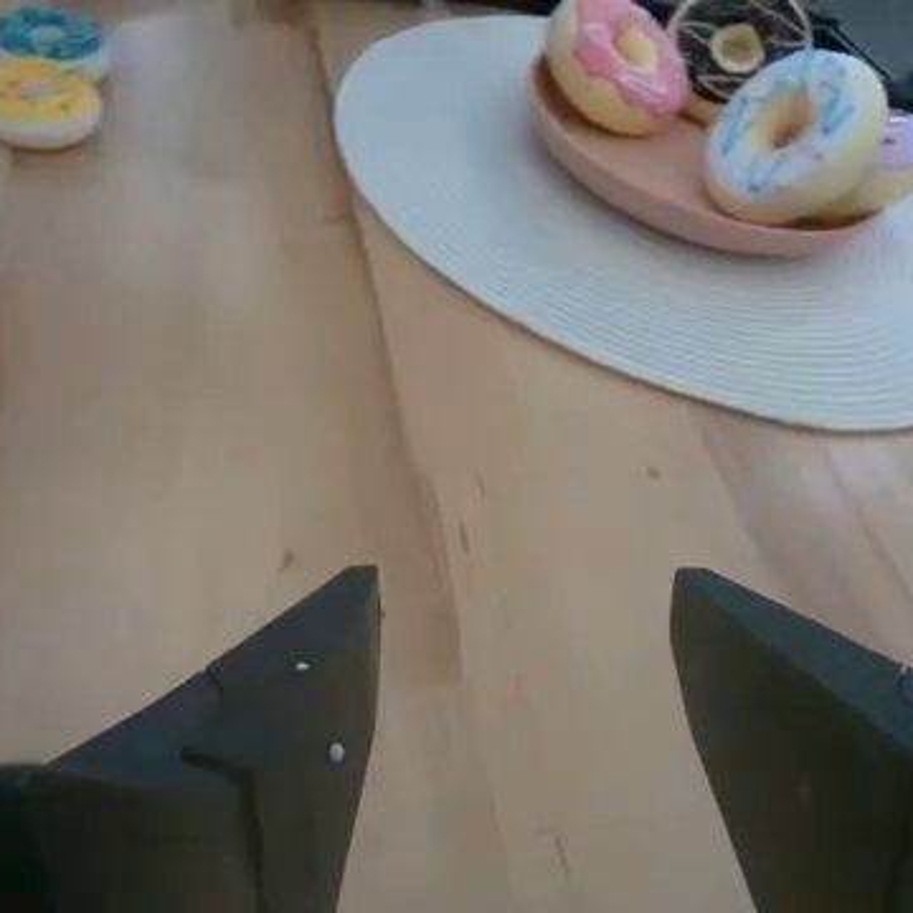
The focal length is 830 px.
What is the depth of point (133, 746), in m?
0.06
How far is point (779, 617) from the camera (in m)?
0.09
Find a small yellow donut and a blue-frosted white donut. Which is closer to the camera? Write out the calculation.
Small yellow donut: pixel (36, 100), depth ~ 32.9 cm
Blue-frosted white donut: pixel (797, 135), depth ~ 37.3 cm
Compare the depths: 32.9 < 37.3
Closer: small yellow donut
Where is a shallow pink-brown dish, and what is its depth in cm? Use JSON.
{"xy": [637, 173], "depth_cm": 40.5}
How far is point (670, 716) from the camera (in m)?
0.23
